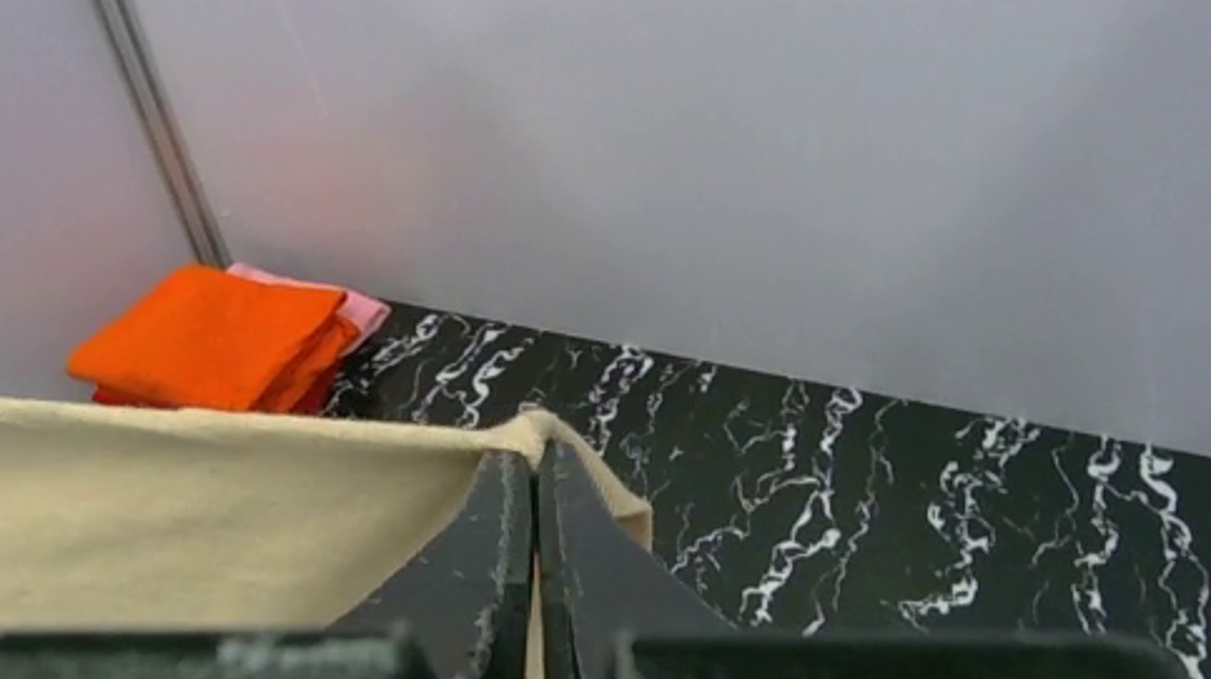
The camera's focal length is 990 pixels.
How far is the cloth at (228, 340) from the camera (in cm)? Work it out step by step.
Physical span ≈ 23.8 cm
Opposite edges: (112, 324), (335, 356)
Span in pixels = √((335 − 112)² + (356 − 324)²) = 225 px
Depth = focal length × physical span ÷ span in pixels = 990 × 23.8 ÷ 225 = 104.7 cm
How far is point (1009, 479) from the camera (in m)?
0.820
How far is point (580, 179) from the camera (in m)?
0.912
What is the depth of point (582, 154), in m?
0.891
